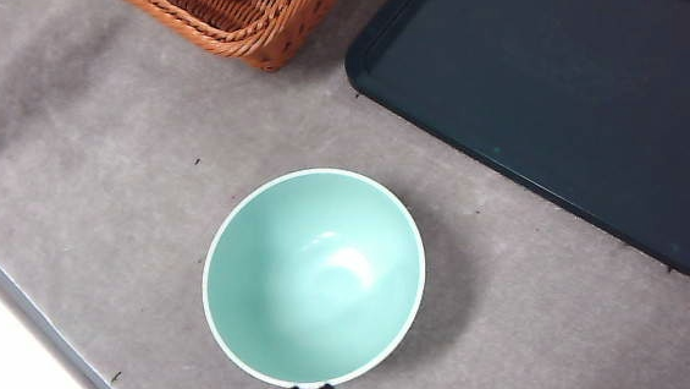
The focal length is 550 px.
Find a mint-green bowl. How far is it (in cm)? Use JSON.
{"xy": [314, 281], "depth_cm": 34.2}
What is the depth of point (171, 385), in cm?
34.6
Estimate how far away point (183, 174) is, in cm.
39.5
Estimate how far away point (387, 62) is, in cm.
37.6
